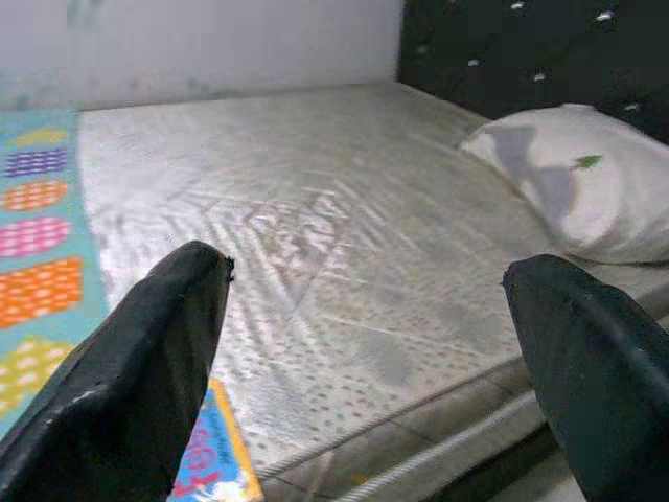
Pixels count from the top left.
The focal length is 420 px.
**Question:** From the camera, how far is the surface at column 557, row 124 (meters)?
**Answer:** 0.948 meters

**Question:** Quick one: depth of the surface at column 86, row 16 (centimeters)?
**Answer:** 118.5 centimeters

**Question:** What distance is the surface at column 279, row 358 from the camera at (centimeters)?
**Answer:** 56.2 centimeters

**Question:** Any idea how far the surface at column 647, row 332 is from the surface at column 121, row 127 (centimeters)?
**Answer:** 132.8 centimeters

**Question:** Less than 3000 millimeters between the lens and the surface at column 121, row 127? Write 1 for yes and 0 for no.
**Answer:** 1

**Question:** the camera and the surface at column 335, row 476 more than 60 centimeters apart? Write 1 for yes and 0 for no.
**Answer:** 0

